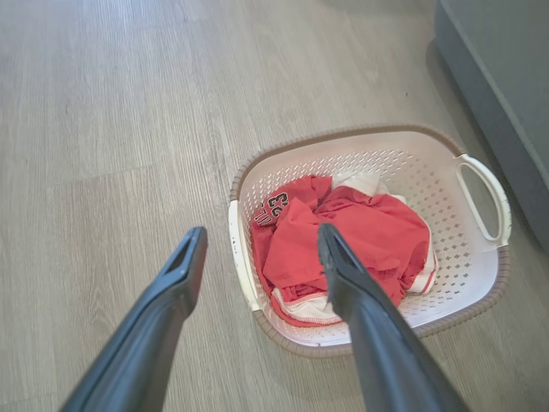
1. Please report the distance between the lens and the spot at pixel x=365, y=312.
The depth is 2.8 in.
2. The spot at pixel x=109, y=156 vs the spot at pixel x=446, y=225, which is nearer the lens?
The spot at pixel x=446, y=225.
3. please estimate depth for the spot at pixel x=264, y=130
About 20.3 in from the camera.
4. How far would I have to move to get from the spot at pixel x=536, y=359 to the spot at pixel x=365, y=312 in a straight line?
22.8 in
5. Depth to the spot at pixel x=536, y=359, please.
About 17.0 in.
